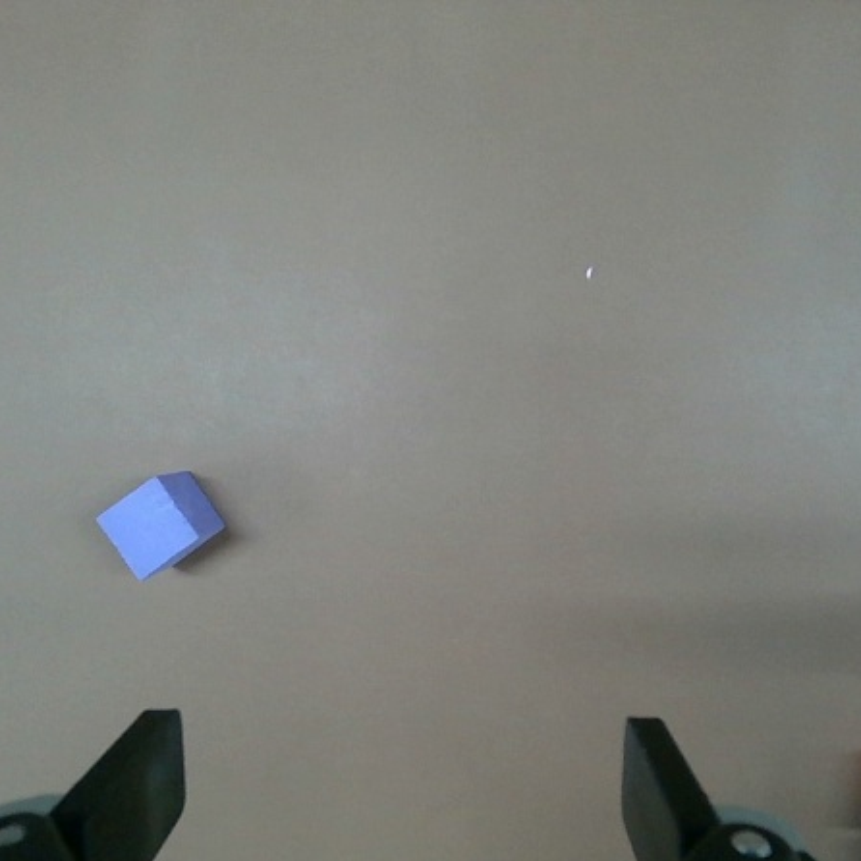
Set the gripper width for the light blue block near (165, 520): how wide is it?
=> about 7.8 cm
what is distance of the light blue block near (165, 520) to the camera
=> about 57.2 cm
